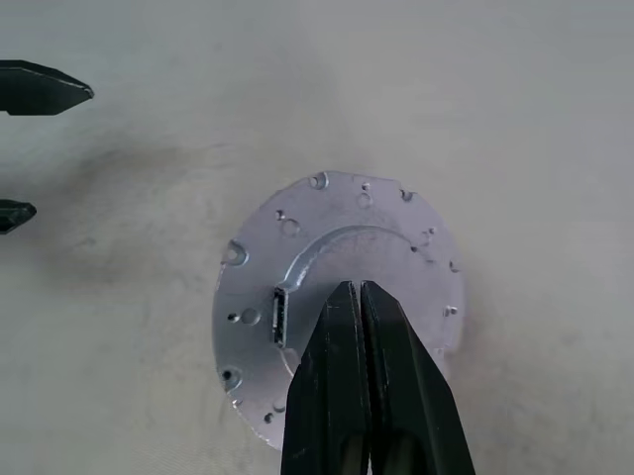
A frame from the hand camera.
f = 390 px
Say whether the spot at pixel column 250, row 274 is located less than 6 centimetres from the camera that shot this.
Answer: Nope.
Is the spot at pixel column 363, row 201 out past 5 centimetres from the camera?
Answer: Yep.
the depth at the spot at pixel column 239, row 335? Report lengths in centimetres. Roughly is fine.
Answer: Approximately 10 centimetres.
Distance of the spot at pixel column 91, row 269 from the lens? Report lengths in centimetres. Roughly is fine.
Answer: Approximately 20 centimetres.
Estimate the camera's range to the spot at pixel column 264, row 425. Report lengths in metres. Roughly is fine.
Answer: Approximately 0.10 metres.
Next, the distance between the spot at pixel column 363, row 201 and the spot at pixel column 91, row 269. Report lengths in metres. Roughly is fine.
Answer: Approximately 0.16 metres.
